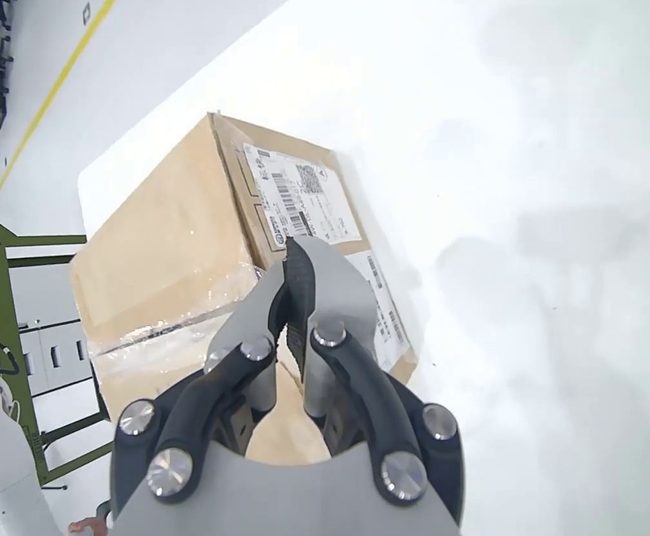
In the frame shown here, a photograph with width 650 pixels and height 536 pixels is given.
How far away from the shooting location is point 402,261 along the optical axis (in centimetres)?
30.5

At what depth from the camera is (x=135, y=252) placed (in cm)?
25.1

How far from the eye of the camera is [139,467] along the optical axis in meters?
0.059

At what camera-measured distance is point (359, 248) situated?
29.4 cm

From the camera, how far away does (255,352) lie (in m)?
0.082

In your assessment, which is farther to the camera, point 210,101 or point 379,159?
point 210,101

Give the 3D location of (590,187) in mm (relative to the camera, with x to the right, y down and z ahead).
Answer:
(191, -58, 223)

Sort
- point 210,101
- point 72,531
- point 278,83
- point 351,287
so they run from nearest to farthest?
1. point 351,287
2. point 278,83
3. point 210,101
4. point 72,531

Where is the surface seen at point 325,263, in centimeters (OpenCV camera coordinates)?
(-0.1, -0.1, 10.6)

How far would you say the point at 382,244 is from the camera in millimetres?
313

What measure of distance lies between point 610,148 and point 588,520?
29.9cm

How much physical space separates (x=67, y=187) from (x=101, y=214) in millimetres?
2192

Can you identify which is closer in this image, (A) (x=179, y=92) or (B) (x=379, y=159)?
(B) (x=379, y=159)

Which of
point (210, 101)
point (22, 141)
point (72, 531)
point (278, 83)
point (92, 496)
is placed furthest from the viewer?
point (22, 141)

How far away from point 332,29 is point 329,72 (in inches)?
1.62

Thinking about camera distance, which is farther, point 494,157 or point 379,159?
point 379,159

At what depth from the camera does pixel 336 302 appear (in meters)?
0.097

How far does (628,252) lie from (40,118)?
3.687m

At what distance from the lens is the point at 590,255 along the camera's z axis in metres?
0.230

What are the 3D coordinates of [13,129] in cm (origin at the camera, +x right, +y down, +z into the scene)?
(-330.2, -147.0, 276.7)

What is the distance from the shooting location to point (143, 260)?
0.245 m

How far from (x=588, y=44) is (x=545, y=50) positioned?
0.088ft

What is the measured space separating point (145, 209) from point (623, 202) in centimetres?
35.3
